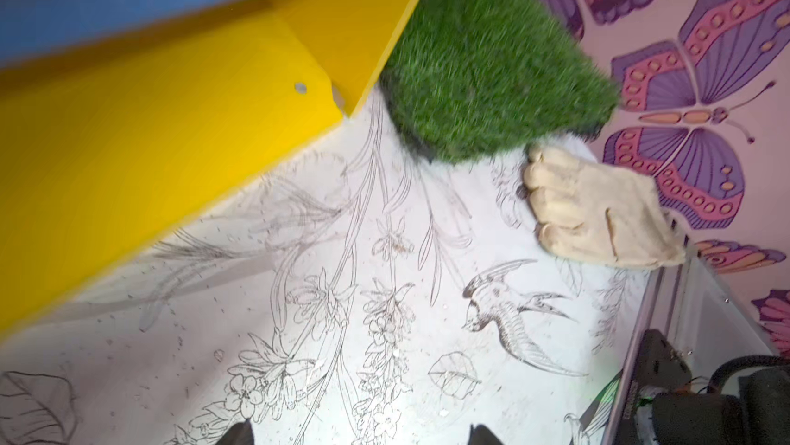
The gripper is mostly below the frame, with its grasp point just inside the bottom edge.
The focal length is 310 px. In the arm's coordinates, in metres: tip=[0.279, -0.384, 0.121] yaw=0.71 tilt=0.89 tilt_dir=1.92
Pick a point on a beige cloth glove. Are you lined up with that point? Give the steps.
Beige cloth glove: at (594, 204)
Going straight down, the gripper lands at: (291, 414)
Error right in the picture ≈ 0.349 m
Error up in the picture ≈ 0.208 m
Picture right, in the arm's axes = (cos(yaw), sin(yaw)) = (cos(0.71), sin(0.71)) = (0.758, 0.652)
Picture up, in the arm's axes = (-sin(yaw), cos(yaw)) = (-0.652, 0.758)
Move = error right × picture right + error up × picture up = 0.349 × (0.758, 0.652) + 0.208 × (-0.652, 0.758) = (0.129, 0.385) m
New position = tip + move = (0.279, -0.384) + (0.129, 0.385) = (0.408, 0.001) m
Distance to move = √(0.129² + 0.385²) = 0.406 m
Lined up (within 0.02 m)? 0.406 ≥ 0.02, so no
